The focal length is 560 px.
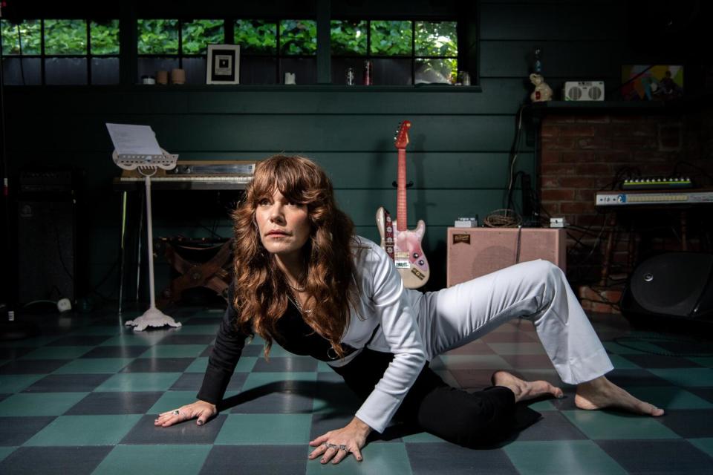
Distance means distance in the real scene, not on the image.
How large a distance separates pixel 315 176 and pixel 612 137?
3.32m

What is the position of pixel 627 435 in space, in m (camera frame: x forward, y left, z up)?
(1.45, -0.71, -0.52)

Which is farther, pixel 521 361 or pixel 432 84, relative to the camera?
pixel 432 84

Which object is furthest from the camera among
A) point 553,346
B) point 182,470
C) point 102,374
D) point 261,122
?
point 261,122

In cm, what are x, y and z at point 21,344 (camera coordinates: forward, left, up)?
(264, 159, -51)

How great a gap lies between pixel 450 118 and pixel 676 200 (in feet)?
5.23

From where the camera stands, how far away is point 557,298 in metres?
1.47

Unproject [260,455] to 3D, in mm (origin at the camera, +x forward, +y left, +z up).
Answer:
(1356, 234, -531)

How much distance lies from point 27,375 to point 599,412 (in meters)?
1.99

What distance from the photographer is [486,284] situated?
4.95 ft

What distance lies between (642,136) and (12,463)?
13.4 ft

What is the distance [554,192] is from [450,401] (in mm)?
2886

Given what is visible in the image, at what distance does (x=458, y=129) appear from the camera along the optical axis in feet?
13.3

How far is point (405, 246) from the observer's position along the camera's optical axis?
3.73 meters

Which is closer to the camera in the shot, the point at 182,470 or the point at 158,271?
the point at 182,470

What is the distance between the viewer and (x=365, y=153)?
4031 mm

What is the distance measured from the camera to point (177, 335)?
2.82 metres

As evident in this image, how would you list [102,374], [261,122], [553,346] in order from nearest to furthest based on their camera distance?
[553,346], [102,374], [261,122]

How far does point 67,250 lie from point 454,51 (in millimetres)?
3110

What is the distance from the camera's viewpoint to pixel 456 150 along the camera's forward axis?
13.3 ft

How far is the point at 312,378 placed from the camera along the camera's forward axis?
204 centimetres

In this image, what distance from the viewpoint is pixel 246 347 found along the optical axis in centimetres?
256

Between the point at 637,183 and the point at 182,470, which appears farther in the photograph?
the point at 637,183
